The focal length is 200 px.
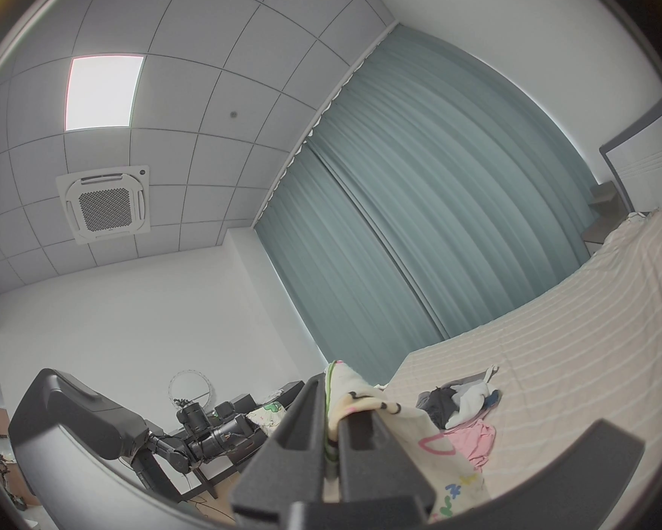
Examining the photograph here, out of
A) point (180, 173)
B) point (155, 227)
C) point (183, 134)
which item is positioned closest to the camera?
point (183, 134)

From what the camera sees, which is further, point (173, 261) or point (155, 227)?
point (173, 261)

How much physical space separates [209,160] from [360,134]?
155.5 cm

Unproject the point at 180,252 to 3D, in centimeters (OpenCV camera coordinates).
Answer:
(-225.3, -20.7, 245.9)

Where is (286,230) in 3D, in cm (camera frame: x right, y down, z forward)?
(-60.0, -46.3, 258.9)

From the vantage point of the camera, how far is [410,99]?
1.333m

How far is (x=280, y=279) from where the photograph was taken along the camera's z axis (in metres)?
2.853

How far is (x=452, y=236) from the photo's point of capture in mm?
1385

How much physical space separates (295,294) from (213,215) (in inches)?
62.33

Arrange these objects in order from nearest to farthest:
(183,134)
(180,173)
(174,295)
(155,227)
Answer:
1. (183,134)
2. (180,173)
3. (155,227)
4. (174,295)

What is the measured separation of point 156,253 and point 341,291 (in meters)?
2.650

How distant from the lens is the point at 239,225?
2894 mm

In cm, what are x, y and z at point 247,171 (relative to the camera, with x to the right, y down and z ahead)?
(-100.1, -113.3, 212.9)

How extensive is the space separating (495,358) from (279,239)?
265.0 centimetres

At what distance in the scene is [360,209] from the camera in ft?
6.107

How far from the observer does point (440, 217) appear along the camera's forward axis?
4.654ft

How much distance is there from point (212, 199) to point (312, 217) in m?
1.293

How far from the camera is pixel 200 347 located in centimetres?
198.0

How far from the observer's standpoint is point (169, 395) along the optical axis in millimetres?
1453

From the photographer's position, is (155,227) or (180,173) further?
(155,227)

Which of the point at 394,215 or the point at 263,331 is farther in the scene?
the point at 263,331

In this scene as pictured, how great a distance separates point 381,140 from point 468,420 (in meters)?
1.997

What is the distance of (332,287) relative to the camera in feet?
7.389
